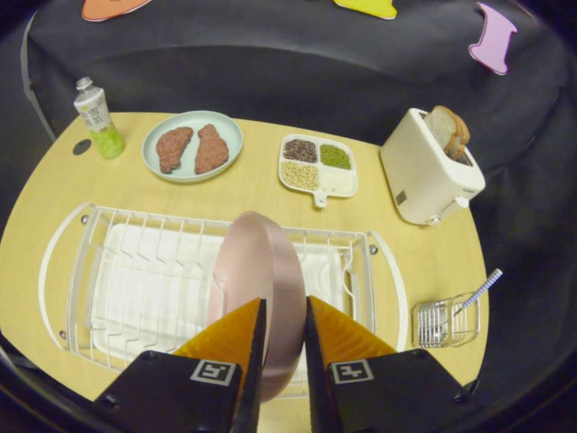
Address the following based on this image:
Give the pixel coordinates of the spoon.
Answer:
(479,292)

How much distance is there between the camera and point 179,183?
0.395 metres

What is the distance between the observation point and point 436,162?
1.042 ft

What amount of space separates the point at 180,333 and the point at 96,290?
6.44 inches

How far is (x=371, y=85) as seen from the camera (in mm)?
455

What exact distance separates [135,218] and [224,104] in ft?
1.303

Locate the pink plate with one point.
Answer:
(264, 268)

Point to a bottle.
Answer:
[98,120]

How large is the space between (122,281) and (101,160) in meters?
0.331

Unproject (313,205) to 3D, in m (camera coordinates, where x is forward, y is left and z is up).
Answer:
(0.423, -0.045, 0.022)

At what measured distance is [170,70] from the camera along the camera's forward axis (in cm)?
39.9

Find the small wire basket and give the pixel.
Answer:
(446, 323)

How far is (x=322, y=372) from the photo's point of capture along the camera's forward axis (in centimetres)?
7.1

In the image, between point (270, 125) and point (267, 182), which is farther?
point (270, 125)

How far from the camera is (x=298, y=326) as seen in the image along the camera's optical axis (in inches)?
4.48

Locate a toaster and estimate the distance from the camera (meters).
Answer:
(430,167), 0.330 meters

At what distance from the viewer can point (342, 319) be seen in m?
0.117

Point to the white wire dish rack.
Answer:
(141, 283)

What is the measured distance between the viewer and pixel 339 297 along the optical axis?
0.341 m

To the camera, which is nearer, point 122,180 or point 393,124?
point 122,180

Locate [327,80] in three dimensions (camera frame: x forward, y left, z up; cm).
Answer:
(45.6, -9.3, 36.5)

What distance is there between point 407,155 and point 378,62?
0.900 ft

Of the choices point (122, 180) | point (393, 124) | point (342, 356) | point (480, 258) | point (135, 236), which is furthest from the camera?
point (393, 124)
